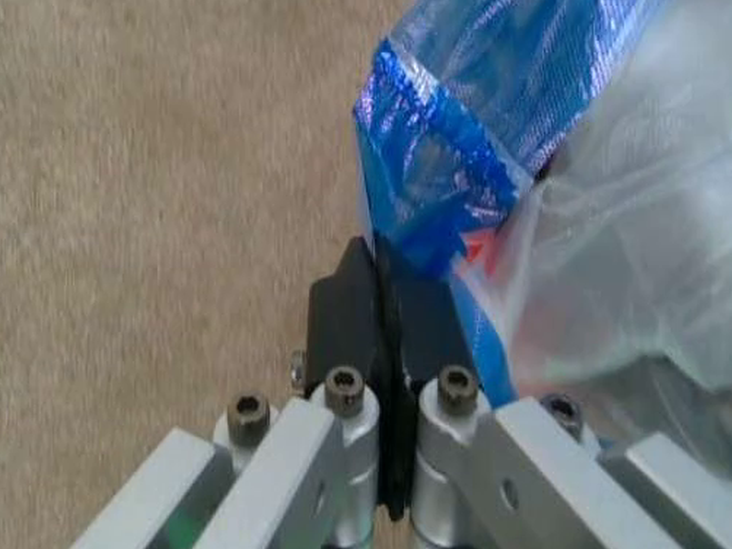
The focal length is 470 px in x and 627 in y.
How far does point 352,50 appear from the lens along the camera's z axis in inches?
16.94

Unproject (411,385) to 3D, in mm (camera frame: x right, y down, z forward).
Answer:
(9, 16, 95)

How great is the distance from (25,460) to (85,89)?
0.736 feet

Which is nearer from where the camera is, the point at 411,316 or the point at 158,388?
the point at 411,316

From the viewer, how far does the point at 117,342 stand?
1.185 feet

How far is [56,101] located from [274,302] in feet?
0.714

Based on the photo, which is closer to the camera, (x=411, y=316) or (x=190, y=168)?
(x=411, y=316)

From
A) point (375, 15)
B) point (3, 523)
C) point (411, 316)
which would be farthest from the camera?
point (375, 15)

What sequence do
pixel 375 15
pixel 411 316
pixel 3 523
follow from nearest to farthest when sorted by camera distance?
pixel 411 316 → pixel 3 523 → pixel 375 15

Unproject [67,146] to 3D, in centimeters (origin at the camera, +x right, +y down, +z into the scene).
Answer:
(-24.2, -7.8, 36.4)

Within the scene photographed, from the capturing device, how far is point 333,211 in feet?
1.361

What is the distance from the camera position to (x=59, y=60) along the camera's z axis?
1.211 feet

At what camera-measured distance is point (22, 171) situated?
0.355 m

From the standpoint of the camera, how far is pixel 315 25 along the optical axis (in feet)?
1.391

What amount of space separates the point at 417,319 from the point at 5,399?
0.369 meters

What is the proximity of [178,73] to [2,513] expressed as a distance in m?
0.290

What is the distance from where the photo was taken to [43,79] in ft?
1.196

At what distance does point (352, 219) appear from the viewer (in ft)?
1.372

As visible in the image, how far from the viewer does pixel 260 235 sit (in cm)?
39.8

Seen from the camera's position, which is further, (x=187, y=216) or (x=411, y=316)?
(x=187, y=216)

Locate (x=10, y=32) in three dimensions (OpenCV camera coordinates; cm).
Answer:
(-29.1, -14.9, 36.2)

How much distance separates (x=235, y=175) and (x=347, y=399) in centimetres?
33.5

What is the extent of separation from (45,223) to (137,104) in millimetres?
103
